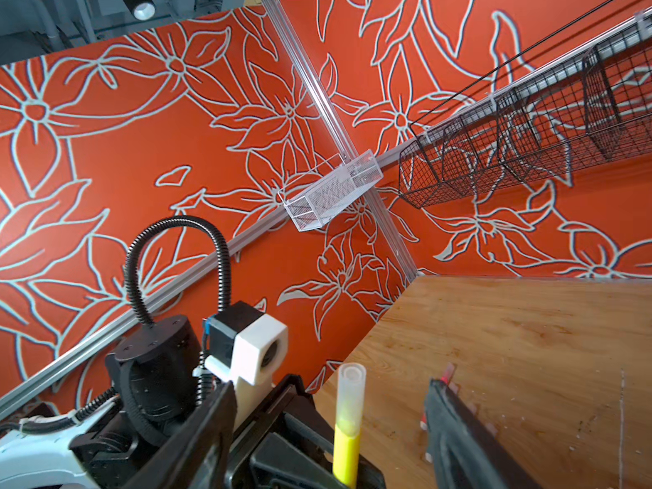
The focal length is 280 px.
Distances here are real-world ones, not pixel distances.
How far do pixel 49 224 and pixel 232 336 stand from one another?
62.3cm

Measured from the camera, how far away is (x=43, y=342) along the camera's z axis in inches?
21.59

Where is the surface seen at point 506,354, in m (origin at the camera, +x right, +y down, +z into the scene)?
(0.345, 0.195, 0.531)

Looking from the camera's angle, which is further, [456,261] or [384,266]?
[384,266]

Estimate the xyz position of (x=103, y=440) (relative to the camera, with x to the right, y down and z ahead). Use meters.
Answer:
(-0.194, 0.160, 0.252)

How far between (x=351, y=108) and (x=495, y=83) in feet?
1.303

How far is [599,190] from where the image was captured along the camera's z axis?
0.496 metres

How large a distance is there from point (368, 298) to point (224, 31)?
844mm

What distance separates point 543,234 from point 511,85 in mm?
316

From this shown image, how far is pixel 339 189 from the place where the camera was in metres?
0.735

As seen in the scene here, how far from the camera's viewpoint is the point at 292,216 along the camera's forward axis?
76.4 cm

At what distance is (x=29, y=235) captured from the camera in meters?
0.546

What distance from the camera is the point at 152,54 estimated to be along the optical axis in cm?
66.3

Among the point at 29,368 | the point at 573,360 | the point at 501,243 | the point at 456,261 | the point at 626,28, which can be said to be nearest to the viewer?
the point at 626,28

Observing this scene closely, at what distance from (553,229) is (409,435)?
49.6 centimetres

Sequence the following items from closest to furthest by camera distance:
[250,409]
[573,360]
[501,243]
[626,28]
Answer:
[250,409] < [626,28] < [573,360] < [501,243]

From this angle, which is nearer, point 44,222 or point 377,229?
point 44,222

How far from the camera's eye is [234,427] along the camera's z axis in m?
0.204

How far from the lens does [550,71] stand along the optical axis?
0.430m

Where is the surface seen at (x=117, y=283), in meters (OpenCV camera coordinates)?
(-0.444, 0.077, 0.607)

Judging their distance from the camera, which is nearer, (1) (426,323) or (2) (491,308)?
(2) (491,308)

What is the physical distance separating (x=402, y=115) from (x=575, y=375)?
0.599 m

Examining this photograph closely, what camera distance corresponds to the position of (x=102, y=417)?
0.923ft
